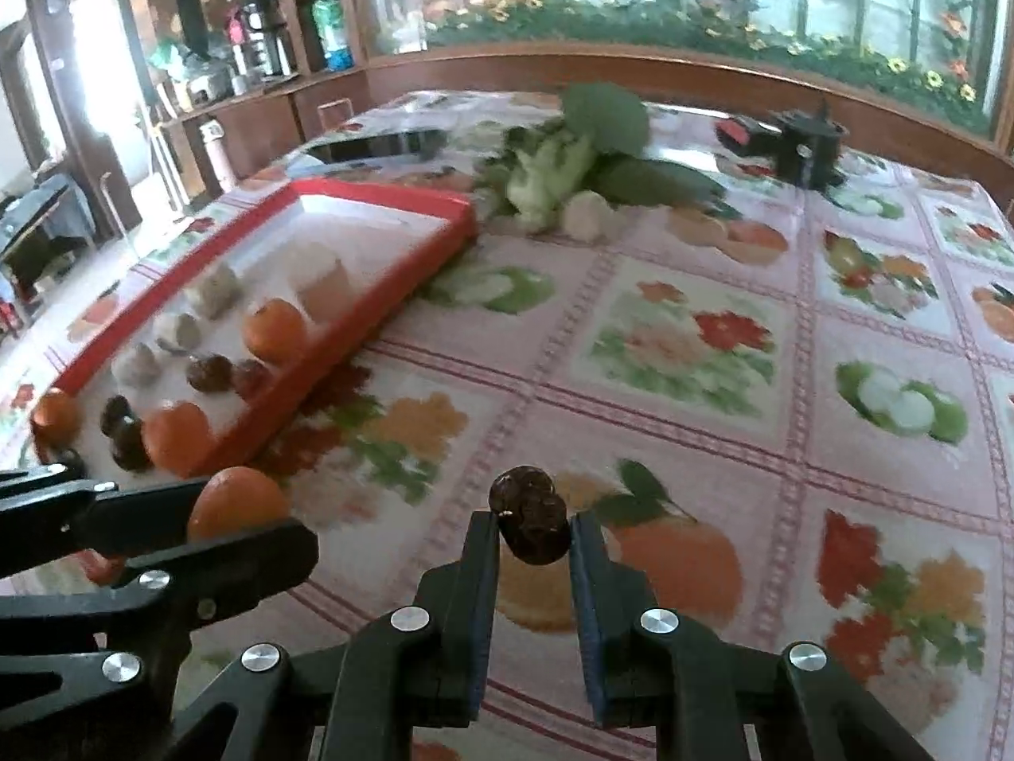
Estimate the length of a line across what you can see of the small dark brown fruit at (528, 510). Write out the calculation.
Real size ≈ 2.7 cm
Edge pixels: (508, 470), (555, 562)
Size in pixels = √((555 - 508)² + (562 - 470)²) = 103 px
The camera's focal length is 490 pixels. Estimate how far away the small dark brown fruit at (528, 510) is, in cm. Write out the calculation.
Depth = focal length · real size / size in pixels = 490 · 2.7 / 103 = 12.8 cm
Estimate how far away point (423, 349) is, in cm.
24.4
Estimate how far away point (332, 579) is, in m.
0.167
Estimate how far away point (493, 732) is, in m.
0.129
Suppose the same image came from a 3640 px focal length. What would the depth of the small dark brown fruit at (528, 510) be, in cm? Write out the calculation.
Depth = focal length · real size / size in pixels = 3640 · 2.7 / 103 = 95.4 cm
